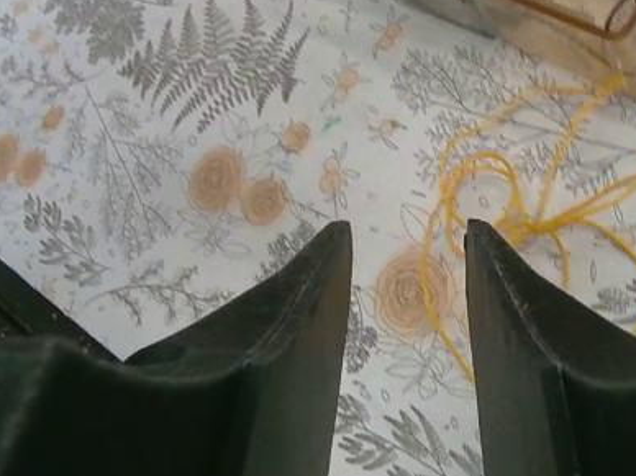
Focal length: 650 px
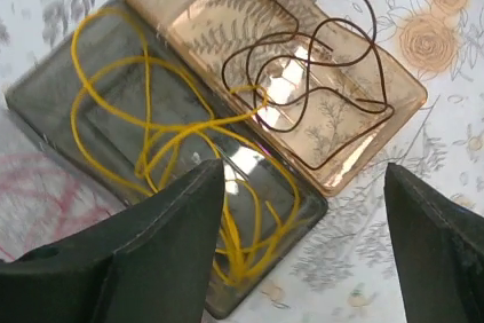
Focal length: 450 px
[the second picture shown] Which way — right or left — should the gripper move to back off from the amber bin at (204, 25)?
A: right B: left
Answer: A
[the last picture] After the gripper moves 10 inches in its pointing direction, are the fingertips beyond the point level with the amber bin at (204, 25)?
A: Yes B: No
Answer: A
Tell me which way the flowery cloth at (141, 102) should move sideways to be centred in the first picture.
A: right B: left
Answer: A
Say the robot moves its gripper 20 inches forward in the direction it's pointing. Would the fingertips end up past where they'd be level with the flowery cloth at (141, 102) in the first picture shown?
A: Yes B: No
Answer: A
